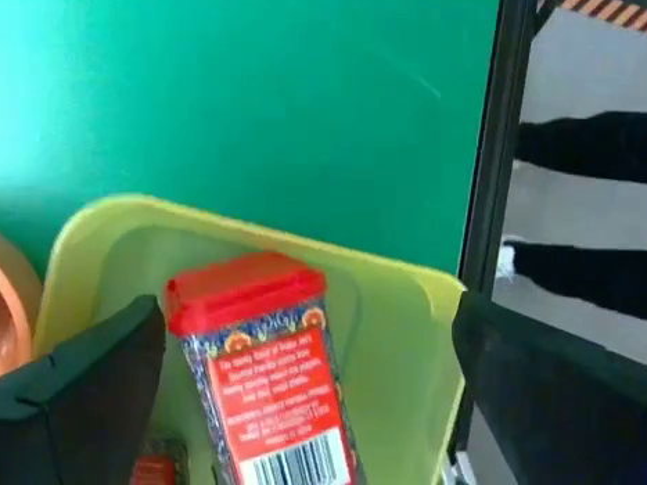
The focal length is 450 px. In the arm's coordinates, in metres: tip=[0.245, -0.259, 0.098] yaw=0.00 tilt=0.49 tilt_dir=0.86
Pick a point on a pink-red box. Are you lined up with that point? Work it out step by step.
Pink-red box: pixel (261, 367)
Going straight down, the gripper lands at: (282, 308)
Gap right in the picture: about -0.006 m
Gap up in the picture: about -0.017 m
Picture right, in the arm's axes = (cos(yaw), sin(yaw)) = (cos(0.00), sin(0.00)) = (1.000, 0.000)
Picture up, in the arm's axes = (-sin(yaw), cos(yaw)) = (0.000, 1.000)
Move = gap right * picture right + gap up * picture up = -0.006 * (1.000, 0.000) + (-0.017) * (0.000, 1.000) = (-0.006, -0.017) m
Goal = tip + move = (0.245, -0.259) + (-0.006, -0.017) = (0.239, -0.276) m
Distance to move = sqrt((-0.006)^2 + (-0.017)^2) = 0.018 m
Lined up (within 0.02 m)? 0.018 < 0.02, so yes
